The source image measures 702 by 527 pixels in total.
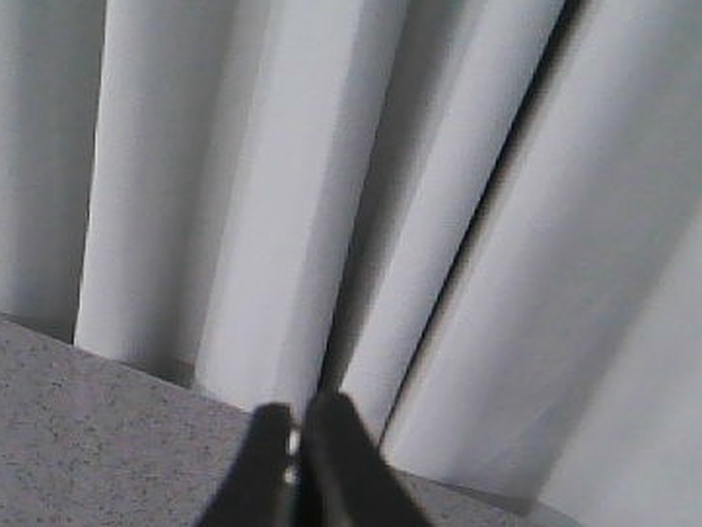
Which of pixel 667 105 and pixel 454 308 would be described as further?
pixel 454 308

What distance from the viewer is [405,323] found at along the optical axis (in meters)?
0.612

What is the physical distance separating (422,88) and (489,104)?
0.164 ft

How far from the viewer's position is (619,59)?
49.7 centimetres

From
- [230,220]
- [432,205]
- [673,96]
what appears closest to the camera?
[673,96]

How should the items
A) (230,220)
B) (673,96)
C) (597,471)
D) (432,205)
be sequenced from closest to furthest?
(673,96) → (432,205) → (230,220) → (597,471)

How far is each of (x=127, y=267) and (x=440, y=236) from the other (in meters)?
0.232

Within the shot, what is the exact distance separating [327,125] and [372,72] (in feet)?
0.129

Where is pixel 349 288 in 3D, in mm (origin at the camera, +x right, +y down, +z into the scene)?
(-1, 17, 661)

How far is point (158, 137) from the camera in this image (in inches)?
24.06

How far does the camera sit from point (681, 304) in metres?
0.608

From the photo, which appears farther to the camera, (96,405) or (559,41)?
(96,405)

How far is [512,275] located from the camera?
573mm

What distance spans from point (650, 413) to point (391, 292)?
19.1 centimetres

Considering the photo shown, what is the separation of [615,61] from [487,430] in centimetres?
27.8

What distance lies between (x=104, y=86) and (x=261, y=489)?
53.1 centimetres

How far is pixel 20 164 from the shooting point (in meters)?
0.661

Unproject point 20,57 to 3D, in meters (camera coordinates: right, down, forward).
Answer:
(-0.216, -0.134, 0.610)

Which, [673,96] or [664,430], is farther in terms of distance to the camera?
[664,430]

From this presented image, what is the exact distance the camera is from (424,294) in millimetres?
599

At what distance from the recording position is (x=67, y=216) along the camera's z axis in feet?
2.316

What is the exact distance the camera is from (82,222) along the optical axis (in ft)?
2.348

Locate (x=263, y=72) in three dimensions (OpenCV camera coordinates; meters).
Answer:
(-0.053, -0.116, 0.574)
